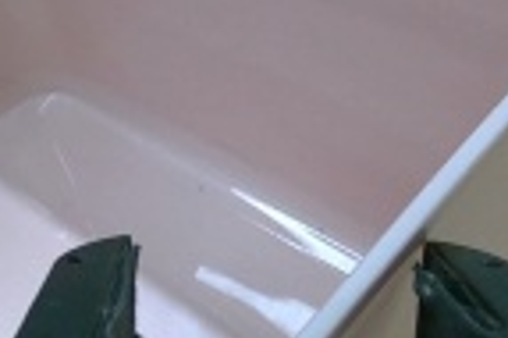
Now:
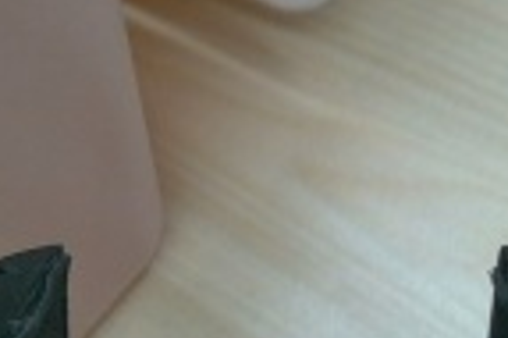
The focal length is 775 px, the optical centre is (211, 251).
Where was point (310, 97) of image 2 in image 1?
out of view
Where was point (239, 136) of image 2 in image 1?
out of view
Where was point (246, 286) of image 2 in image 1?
out of view
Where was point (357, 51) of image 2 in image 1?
out of view
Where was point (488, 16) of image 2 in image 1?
out of view
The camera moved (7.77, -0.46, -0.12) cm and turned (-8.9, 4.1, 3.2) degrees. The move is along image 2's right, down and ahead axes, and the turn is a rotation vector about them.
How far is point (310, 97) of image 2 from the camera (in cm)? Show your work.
Same point in image 1: out of view, so can't triangulate
Depth ~ 25.1 cm
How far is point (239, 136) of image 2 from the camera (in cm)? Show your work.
Same point in image 1: out of view, so can't triangulate
Depth ~ 24.6 cm
